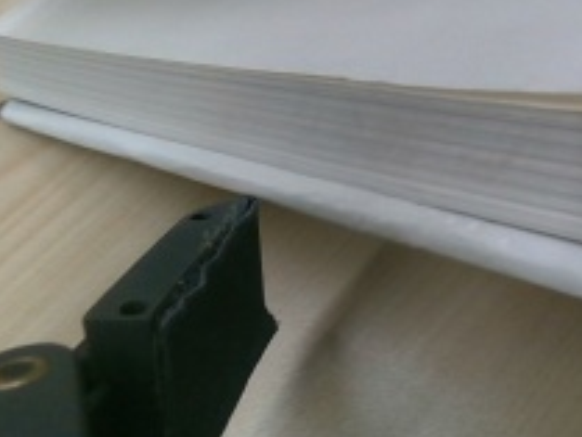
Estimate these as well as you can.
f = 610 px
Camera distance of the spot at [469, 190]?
8 cm
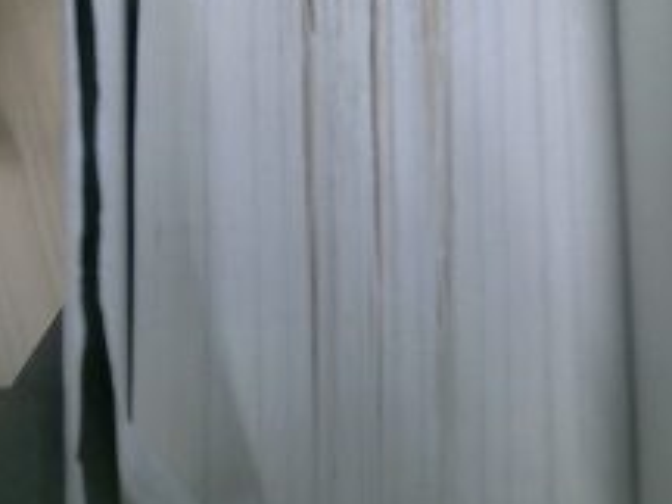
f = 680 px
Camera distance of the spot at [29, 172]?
25 cm
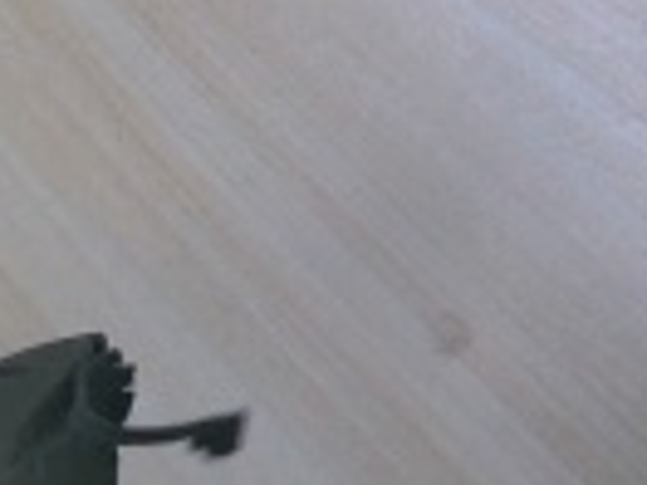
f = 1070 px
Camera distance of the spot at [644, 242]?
14 cm
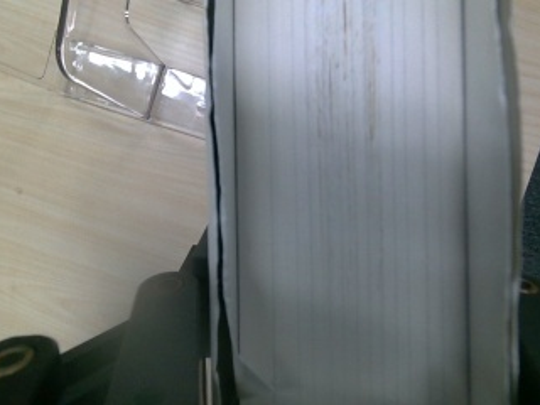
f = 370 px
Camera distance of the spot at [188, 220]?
31 cm
